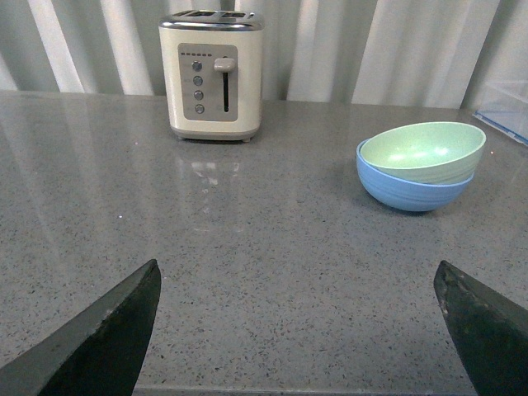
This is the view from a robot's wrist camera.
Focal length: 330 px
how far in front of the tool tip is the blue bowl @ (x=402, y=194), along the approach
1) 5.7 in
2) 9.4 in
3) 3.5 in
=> 2) 9.4 in
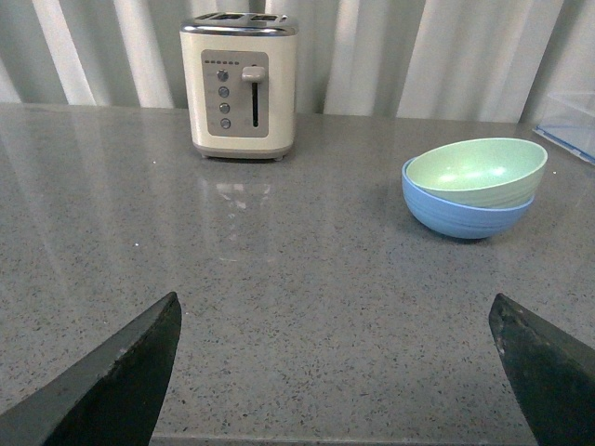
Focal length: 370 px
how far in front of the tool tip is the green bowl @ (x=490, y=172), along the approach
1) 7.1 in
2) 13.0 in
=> 2) 13.0 in
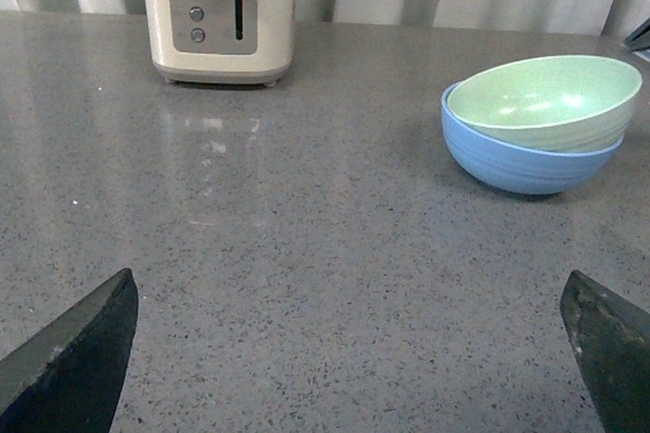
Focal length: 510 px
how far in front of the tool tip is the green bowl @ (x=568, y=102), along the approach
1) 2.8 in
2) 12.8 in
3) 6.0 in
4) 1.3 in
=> 2) 12.8 in
